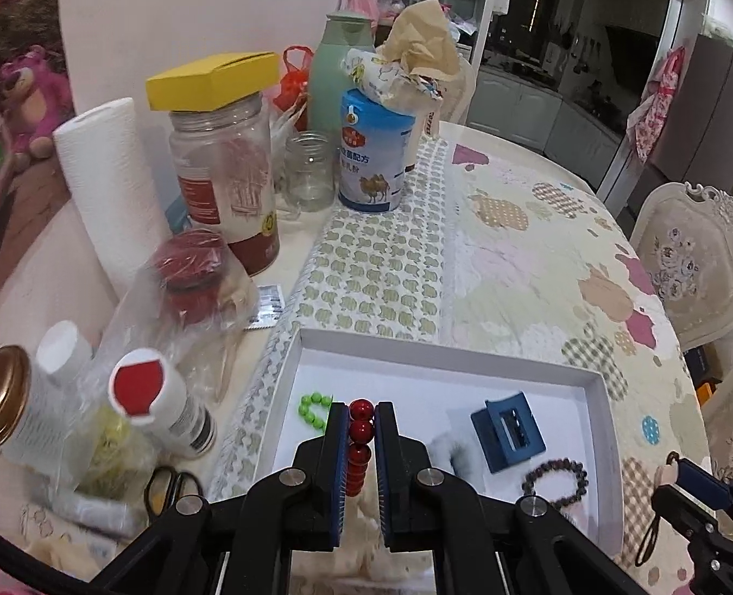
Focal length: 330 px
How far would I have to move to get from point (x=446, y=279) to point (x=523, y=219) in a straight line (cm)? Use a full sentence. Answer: distance from point (x=446, y=279) to point (x=523, y=219) is roughly 24.8 centimetres
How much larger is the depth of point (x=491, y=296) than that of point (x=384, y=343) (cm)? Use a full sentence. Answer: Along the optical axis, point (x=491, y=296) is offset behind point (x=384, y=343) by 9.1 centimetres.
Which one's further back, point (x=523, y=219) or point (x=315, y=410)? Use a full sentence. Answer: Given point (x=523, y=219) and point (x=315, y=410), the farther one from the lens is point (x=523, y=219).
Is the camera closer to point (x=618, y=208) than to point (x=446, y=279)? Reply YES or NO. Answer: NO.
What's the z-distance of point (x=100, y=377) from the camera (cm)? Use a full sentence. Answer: From the viewpoint of this photo, point (x=100, y=377) is 18.1 centimetres away.
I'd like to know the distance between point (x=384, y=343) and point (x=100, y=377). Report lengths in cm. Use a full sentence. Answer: Taking depth into account, point (x=384, y=343) and point (x=100, y=377) are 24.8 centimetres apart.
